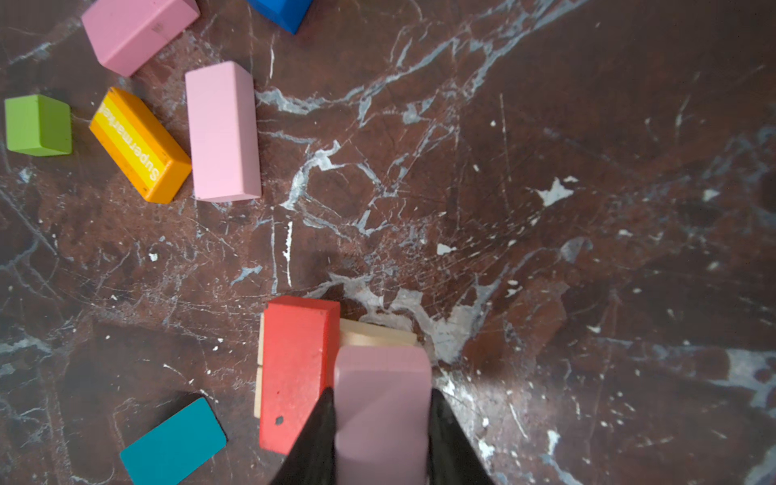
<question>Suppose a leash fixed at the camera lets a toy go as far as the orange block at pixel (144,148) at most. Could the toy get to the pale pink block at pixel (381,376)?</question>
<answer>yes</answer>
<question>Is the claim 'the pale pink block at pixel (381,376) is nearer the camera than the orange block at pixel (144,148)' true?</question>
<answer>yes</answer>
<question>Which way would a fan aimed from the pale pink block at pixel (381,376) at the orange block at pixel (144,148) push the air, right or left as seen by the camera?</question>
<answer>left</answer>
<question>Cutting a strip off one side of this photo to lose the orange block at pixel (144,148) but keep the pale pink block at pixel (381,376), which side should I cut, left or right?</question>
<answer>left</answer>
